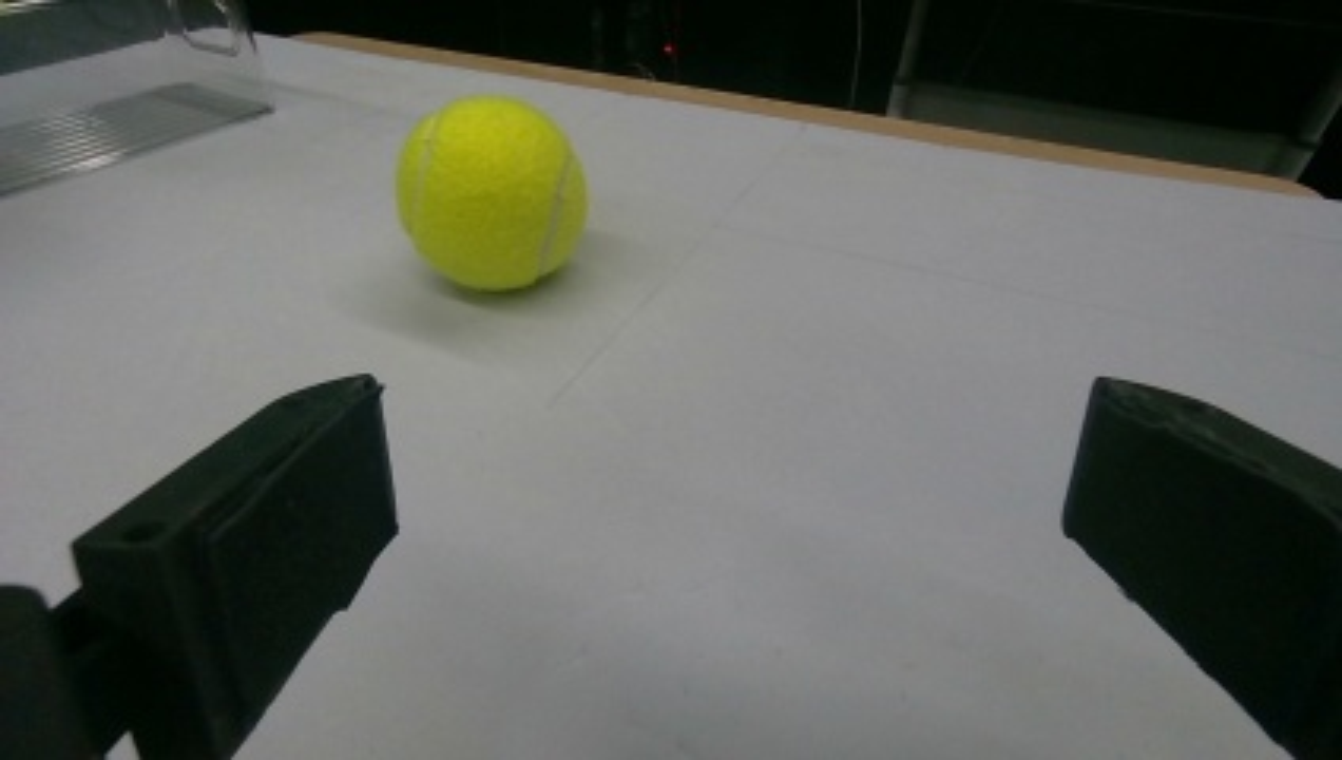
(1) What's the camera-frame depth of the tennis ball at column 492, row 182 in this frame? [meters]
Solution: around 0.214 meters
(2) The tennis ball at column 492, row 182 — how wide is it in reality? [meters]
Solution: around 0.061 meters
